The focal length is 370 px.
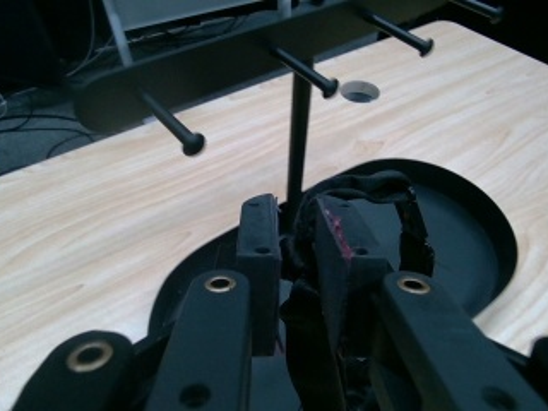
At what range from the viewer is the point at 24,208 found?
0.350 meters

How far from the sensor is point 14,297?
0.953 feet

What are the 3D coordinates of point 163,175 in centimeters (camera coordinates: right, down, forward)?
(-11.4, -3.1, 37.8)

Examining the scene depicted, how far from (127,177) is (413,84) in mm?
367

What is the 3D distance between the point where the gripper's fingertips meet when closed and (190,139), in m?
0.045

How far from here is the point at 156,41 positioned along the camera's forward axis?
1801 mm

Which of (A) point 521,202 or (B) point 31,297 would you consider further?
(A) point 521,202

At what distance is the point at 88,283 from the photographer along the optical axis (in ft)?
0.982

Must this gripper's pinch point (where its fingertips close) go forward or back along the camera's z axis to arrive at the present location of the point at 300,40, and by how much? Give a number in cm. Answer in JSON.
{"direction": "forward", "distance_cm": 6.6}

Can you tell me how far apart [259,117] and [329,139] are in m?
0.089

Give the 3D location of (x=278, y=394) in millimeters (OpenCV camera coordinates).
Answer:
(3, 126, 247)

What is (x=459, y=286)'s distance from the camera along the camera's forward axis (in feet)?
0.978

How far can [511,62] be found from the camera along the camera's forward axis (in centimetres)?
51.4

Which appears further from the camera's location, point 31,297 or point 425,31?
point 425,31

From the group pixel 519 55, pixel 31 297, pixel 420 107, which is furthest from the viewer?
pixel 519 55

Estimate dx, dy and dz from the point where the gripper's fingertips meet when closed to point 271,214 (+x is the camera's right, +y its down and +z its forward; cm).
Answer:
(-0.6, -0.5, -1.6)

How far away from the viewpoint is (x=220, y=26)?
6.157 ft

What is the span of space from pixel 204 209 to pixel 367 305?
0.286 m

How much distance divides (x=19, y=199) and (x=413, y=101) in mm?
450

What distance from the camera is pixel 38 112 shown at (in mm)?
1464

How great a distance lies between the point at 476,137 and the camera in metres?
0.414

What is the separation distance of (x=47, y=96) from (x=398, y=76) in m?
1.557

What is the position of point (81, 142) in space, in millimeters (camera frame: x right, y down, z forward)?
(-715, -232, 1346)

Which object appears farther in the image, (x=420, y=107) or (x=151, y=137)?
(x=420, y=107)

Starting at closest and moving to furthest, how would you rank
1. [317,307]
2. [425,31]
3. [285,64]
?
1. [317,307]
2. [285,64]
3. [425,31]

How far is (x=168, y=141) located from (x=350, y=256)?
0.371 metres

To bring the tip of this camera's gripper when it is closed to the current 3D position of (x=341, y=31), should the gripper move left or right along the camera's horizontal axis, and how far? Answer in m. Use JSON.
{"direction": "right", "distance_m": 0.030}
